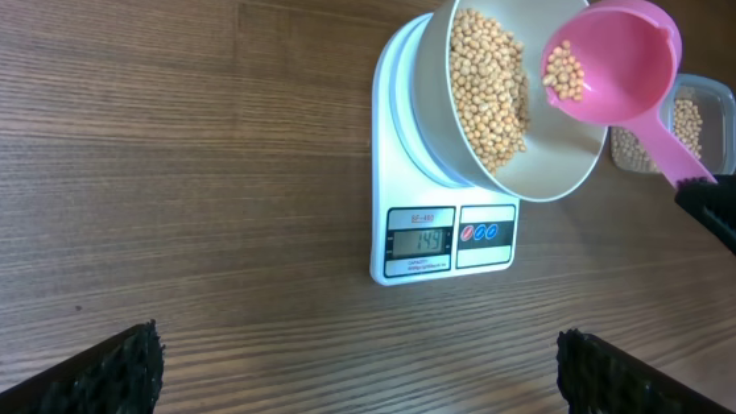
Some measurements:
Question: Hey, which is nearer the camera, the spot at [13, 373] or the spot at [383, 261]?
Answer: The spot at [13, 373]

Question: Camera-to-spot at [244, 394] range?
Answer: 29 cm

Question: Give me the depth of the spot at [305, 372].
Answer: 32 cm

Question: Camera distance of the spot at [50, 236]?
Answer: 24 cm

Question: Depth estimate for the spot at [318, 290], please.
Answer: 32 cm

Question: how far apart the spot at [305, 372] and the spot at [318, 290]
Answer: 6 cm

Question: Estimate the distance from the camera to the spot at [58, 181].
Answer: 24 cm

